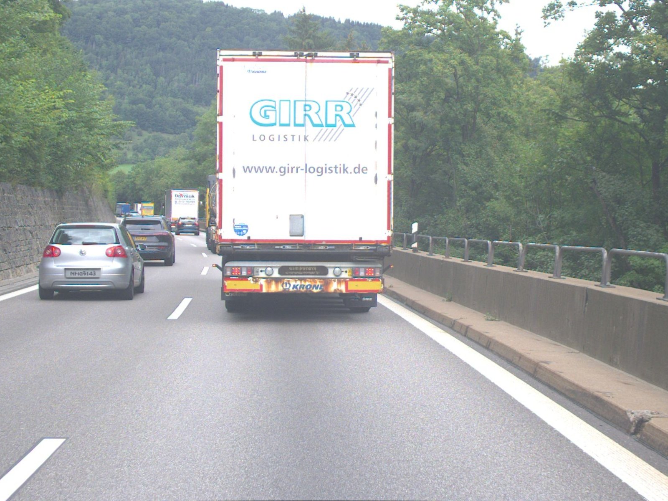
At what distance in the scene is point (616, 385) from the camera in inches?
482

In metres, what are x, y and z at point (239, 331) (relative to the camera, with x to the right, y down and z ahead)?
(-1.28, 1.10, 19.50)

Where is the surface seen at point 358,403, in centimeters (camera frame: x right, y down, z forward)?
(20, 126, 1193)

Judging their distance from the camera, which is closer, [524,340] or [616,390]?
[616,390]

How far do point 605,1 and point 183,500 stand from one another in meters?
29.3

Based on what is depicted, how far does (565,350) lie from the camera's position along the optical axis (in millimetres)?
15458

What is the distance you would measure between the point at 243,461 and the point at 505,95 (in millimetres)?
45862

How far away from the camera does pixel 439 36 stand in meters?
54.7

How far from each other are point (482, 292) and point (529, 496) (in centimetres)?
1511

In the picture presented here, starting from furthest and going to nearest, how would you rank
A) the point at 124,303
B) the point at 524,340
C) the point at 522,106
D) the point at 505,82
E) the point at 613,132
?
the point at 522,106 > the point at 505,82 > the point at 613,132 > the point at 124,303 > the point at 524,340

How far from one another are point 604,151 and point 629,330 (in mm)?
25592

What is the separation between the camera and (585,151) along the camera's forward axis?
37544mm

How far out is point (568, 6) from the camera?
35505 mm

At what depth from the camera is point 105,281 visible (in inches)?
998

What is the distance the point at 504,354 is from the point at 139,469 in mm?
8155

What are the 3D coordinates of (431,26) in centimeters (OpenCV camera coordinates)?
(363, -823, 5312)

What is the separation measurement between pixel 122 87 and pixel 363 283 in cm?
3658

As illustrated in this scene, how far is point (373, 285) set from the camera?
66.4 ft

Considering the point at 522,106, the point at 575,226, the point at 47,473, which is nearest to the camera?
the point at 47,473

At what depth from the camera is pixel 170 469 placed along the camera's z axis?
8.67 metres

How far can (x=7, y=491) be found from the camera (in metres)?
7.96

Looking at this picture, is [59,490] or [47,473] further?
[47,473]

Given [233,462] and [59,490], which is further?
[233,462]
